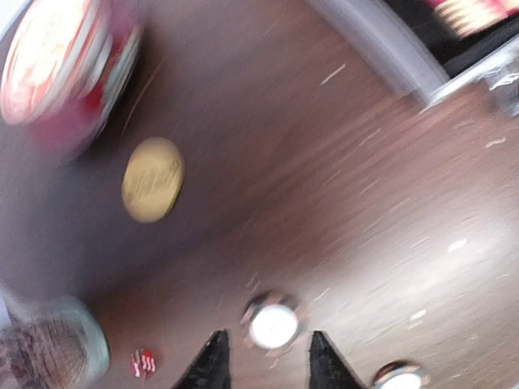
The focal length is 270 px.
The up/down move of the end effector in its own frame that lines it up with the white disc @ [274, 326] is 5 cm down.
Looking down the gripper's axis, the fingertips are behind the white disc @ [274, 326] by 5 cm.
